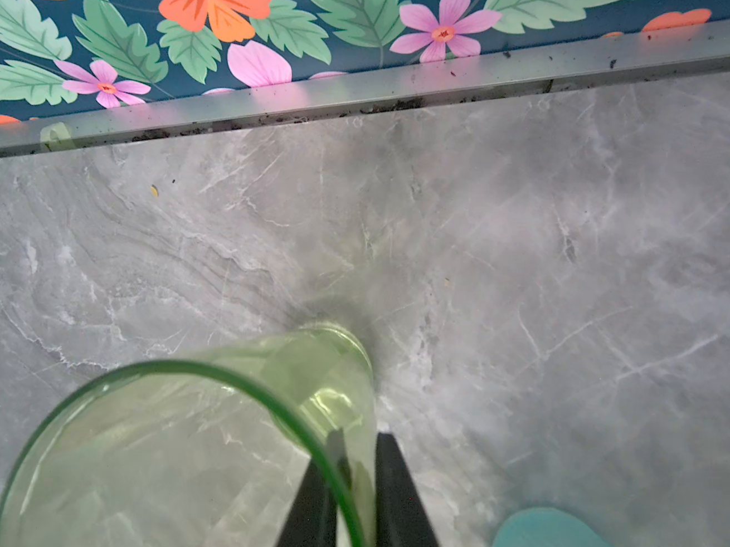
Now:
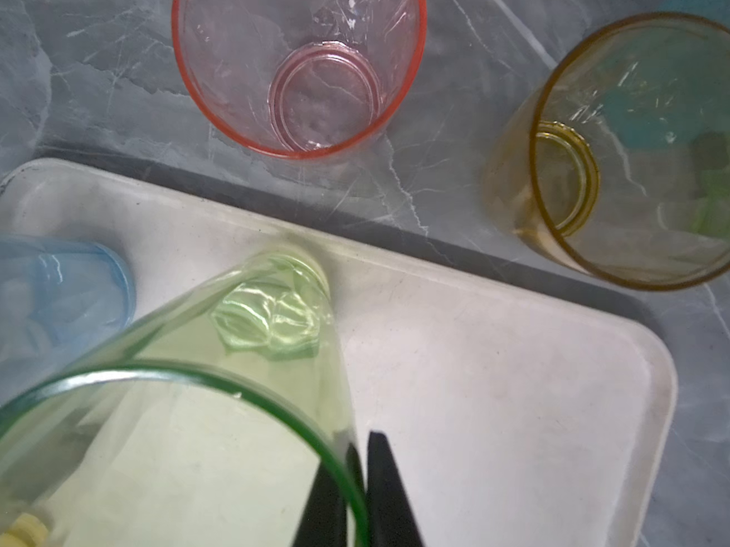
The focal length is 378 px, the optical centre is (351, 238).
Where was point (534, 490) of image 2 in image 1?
out of view
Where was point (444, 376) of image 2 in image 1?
out of view
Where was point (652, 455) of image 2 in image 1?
out of view
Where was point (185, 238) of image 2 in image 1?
out of view
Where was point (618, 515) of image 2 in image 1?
out of view
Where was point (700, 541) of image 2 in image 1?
out of view
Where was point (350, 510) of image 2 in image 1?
on the gripper
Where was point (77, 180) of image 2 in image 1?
out of view
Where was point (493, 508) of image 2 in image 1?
out of view
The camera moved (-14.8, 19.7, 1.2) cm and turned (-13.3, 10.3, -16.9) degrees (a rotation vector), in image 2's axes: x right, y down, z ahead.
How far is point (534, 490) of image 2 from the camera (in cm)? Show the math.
Same point in image 1: out of view, so can't triangulate
Estimated depth ≈ 21.2 cm
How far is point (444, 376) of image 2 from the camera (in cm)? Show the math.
Same point in image 1: out of view, so can't triangulate
Estimated depth ≈ 21.2 cm
